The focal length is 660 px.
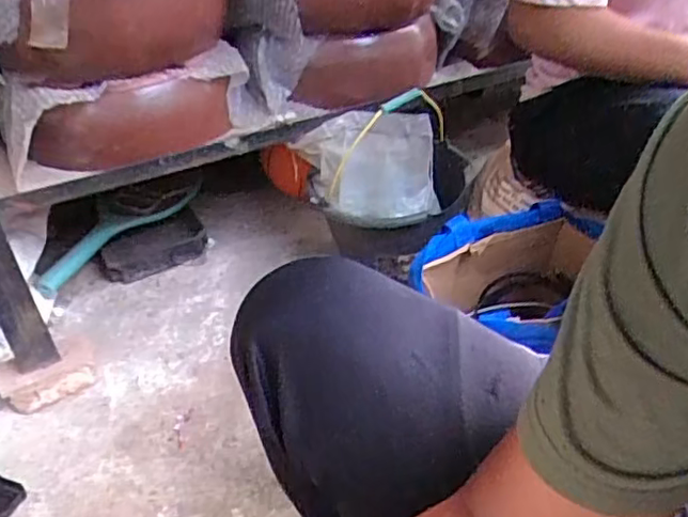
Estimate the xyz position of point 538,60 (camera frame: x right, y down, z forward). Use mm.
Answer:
(268, -273, 908)

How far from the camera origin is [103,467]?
921mm

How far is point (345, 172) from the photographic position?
100.9 cm

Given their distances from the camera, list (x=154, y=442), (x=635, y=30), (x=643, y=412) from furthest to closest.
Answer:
(x=154, y=442), (x=635, y=30), (x=643, y=412)

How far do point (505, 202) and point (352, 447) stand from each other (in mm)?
679

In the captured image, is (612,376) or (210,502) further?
(210,502)

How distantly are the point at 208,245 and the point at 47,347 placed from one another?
0.351m

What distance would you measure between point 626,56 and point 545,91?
0.129 m

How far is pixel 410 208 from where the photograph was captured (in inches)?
39.56

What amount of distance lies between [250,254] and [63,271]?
1.087ft

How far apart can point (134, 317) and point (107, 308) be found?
0.062 metres

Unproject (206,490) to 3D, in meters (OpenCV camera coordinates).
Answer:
(-0.183, 0.310, 0.879)

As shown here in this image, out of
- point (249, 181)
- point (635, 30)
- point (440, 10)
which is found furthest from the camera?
point (249, 181)

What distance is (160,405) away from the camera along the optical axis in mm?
1000

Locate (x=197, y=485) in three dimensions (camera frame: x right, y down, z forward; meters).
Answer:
(-0.198, 0.305, 0.888)

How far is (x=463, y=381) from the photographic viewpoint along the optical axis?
45.4cm

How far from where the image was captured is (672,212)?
0.938ft

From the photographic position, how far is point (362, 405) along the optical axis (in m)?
0.456

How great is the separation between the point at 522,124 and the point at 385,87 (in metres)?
0.249

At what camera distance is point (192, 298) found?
3.881 ft

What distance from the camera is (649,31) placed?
2.692 ft

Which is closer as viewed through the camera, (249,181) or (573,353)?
(573,353)

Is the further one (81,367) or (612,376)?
(81,367)
